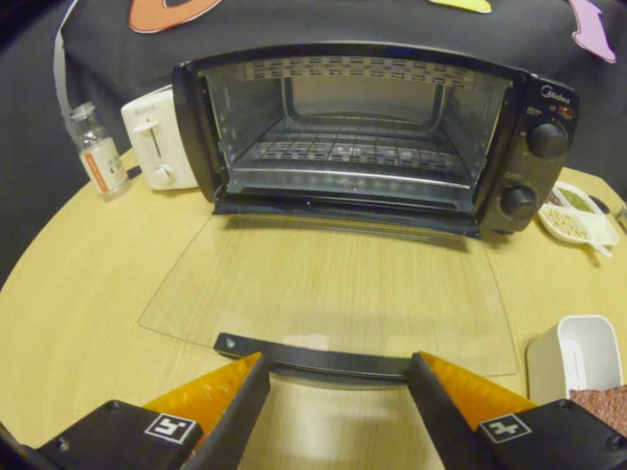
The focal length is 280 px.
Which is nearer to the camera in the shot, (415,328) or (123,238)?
(415,328)

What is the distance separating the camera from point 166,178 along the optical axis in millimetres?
325

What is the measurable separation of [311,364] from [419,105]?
1.330 ft

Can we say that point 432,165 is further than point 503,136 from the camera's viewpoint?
Yes

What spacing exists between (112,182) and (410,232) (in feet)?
1.434

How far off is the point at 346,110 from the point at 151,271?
366mm

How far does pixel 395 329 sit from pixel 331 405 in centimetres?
8.0

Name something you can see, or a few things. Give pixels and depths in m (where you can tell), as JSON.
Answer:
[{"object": "dark door handle", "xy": [313, 357], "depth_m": 0.162}, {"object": "white container", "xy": [579, 356]}, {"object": "toaster oven", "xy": [378, 133], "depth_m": 0.365}, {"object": "small white dish", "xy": [574, 217], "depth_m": 0.254}, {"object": "white toaster", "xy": [156, 139], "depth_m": 0.286}, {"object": "wooden table", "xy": [73, 299]}]

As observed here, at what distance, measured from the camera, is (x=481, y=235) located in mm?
264

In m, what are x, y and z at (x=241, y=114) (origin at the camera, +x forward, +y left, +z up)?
(0.273, 0.081, 0.150)

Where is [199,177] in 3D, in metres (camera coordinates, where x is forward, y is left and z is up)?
(0.261, 0.116, 0.067)

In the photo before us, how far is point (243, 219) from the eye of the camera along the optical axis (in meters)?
0.303

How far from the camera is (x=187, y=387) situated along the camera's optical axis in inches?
3.83

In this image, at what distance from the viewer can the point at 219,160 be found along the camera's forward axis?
10.03 inches

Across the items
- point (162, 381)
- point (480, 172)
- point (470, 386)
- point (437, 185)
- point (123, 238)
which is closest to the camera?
point (470, 386)

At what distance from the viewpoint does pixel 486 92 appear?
0.604ft

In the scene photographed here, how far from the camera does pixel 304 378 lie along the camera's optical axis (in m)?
0.162

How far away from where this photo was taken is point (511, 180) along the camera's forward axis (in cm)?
19.4
